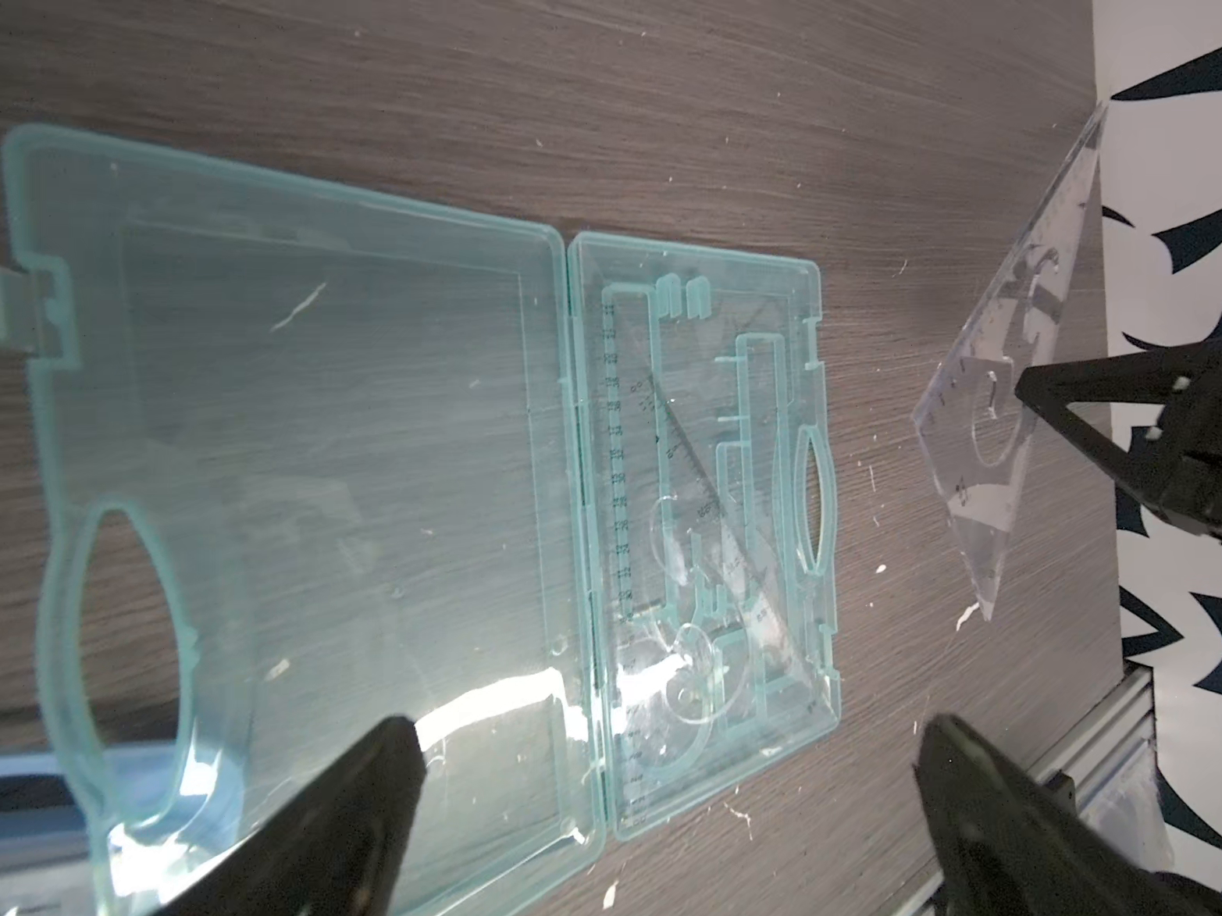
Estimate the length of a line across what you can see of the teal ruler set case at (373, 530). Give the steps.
Real size ≈ 33.3 cm
Edges: (50, 530), (835, 530)
Size in pixels = 835 - 50 = 785 px
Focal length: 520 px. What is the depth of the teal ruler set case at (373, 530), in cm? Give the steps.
Distance from the camera = focal length × real size / size in pixels = 520 × 33.3 / 785 = 22.1 cm
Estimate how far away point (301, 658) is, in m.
0.181
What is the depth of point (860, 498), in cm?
34.0
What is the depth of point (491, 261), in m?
0.214
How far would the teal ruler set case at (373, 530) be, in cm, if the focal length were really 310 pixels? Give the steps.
Distance from the camera = focal length × real size / size in pixels = 310 × 33.3 / 785 = 13.2 cm
